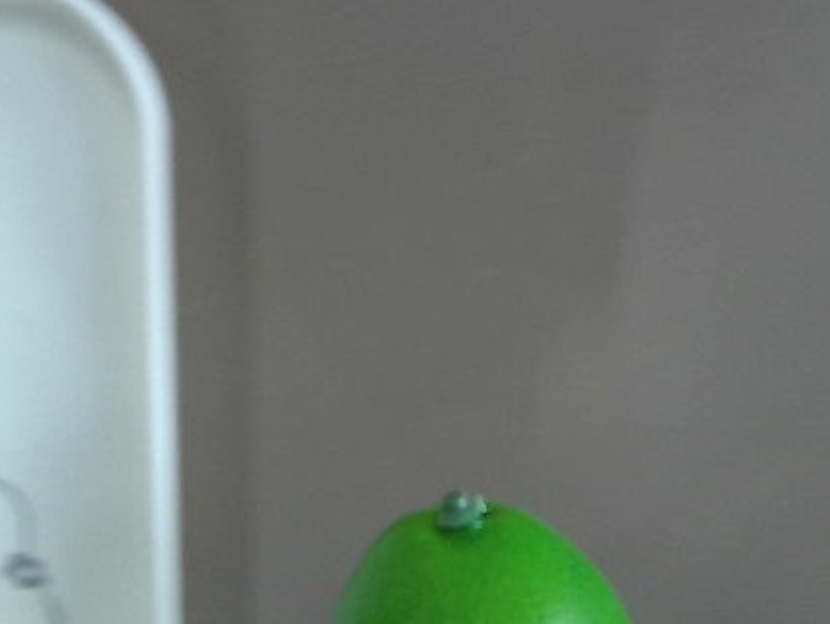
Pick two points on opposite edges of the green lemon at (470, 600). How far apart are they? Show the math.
Real size ≈ 4.3 cm
Edges: (342, 600), (618, 600)
Size in pixels = 618 - 342 = 276 px
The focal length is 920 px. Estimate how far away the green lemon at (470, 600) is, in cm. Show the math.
Distance from the camera = focal length × real size / size in pixels = 920 × 4.3 / 276 = 14.3 cm
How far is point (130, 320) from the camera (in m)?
0.215
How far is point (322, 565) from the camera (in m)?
0.223
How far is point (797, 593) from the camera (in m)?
0.216
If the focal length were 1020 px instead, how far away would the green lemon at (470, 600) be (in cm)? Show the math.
Distance from the camera = focal length × real size / size in pixels = 1020 × 4.3 / 276 = 15.9 cm
